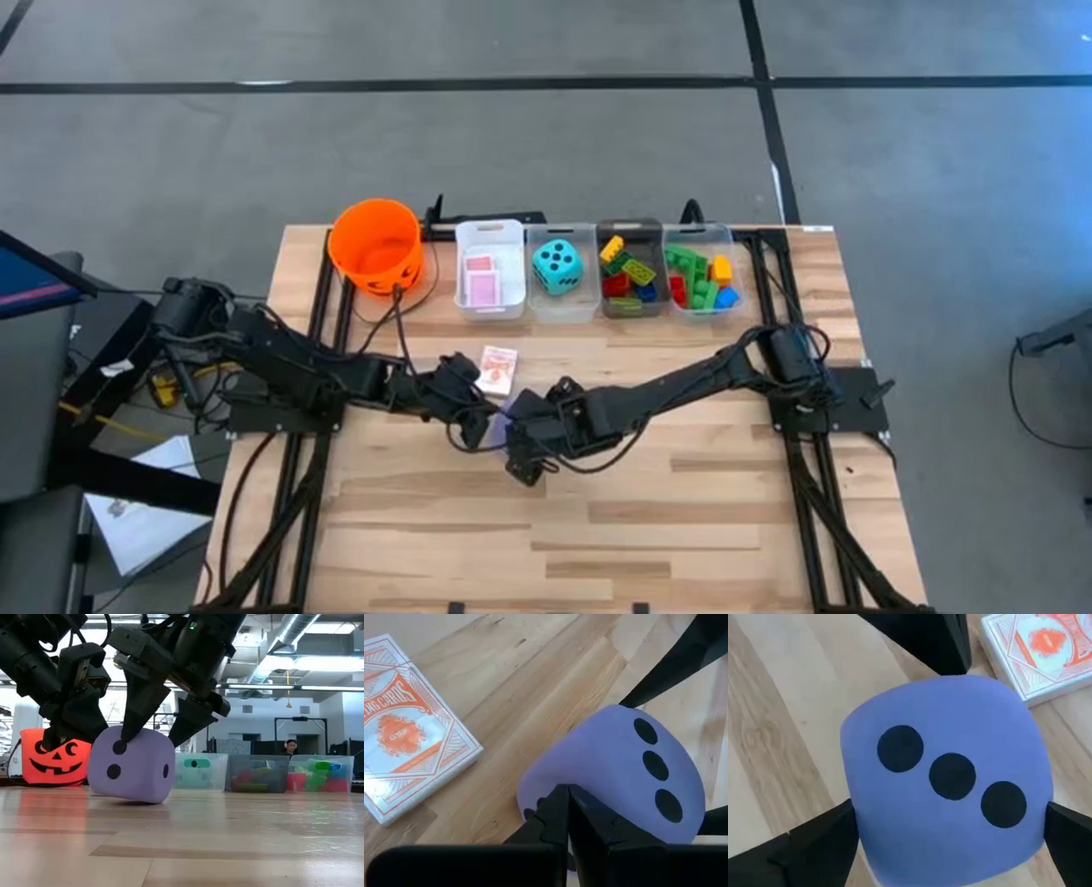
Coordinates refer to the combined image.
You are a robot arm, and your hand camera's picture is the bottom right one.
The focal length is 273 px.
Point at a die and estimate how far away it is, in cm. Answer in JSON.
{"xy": [947, 782], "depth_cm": 9.7}
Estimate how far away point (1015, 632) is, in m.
0.178
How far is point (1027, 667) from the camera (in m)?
0.173
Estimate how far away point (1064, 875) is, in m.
0.092
